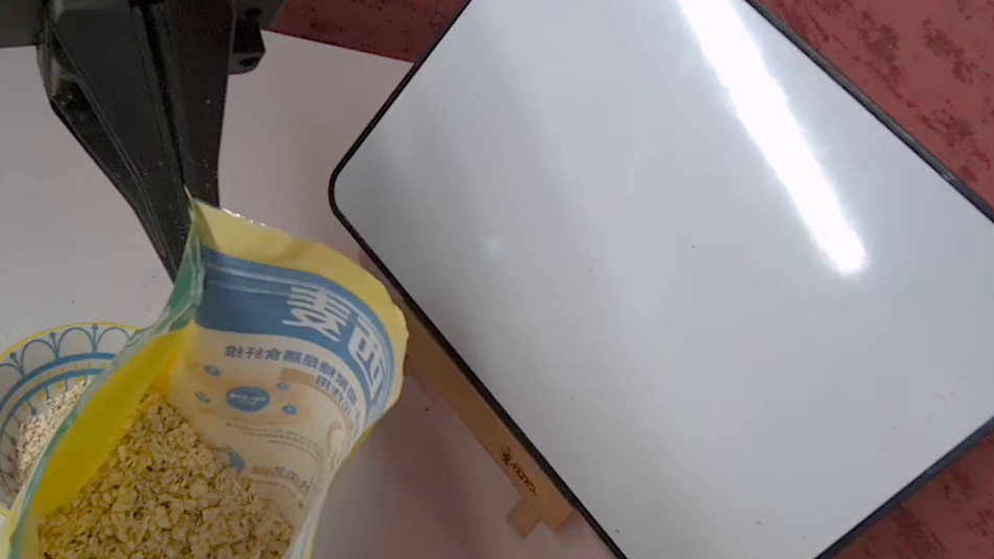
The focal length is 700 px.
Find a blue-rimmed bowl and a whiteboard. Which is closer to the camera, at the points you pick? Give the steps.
Blue-rimmed bowl: pixel (55, 362), depth ≈ 40.4 cm
Whiteboard: pixel (742, 314), depth ≈ 44.5 cm
Compare the depths: 40.4 < 44.5
Closer: blue-rimmed bowl
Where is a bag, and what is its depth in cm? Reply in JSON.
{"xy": [229, 340], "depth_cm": 22.7}
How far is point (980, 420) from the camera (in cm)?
40.1
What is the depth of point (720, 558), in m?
0.456
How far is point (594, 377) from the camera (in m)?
0.482
